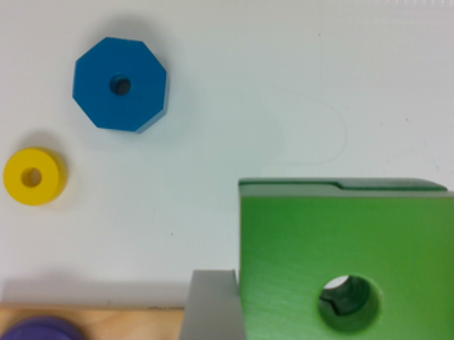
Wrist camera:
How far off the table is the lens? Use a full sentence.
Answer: The camera is 36.9 cm above the table.
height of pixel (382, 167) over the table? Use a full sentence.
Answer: Relative to the table, the height of pixel (382, 167) is 0.0 cm.
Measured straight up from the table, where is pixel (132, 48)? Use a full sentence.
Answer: Relative to the table, the height of pixel (132, 48) is 2.7 cm.
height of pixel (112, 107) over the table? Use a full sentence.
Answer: Relative to the table, the height of pixel (112, 107) is 2.7 cm.
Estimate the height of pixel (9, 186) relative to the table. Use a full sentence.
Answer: Relative to the table, the height of pixel (9, 186) is 1.6 cm.
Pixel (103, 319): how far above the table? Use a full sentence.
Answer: Pixel (103, 319) is 1.9 cm above the table.
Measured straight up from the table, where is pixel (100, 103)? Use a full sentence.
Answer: Measured up from the table, pixel (100, 103) is at 2.7 cm.
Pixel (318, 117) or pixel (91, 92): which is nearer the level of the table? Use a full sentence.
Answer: The one that's lower is pixel (318, 117).
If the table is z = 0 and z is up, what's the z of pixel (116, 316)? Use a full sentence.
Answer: Relative to the table, the height of pixel (116, 316) is 1.9 cm.
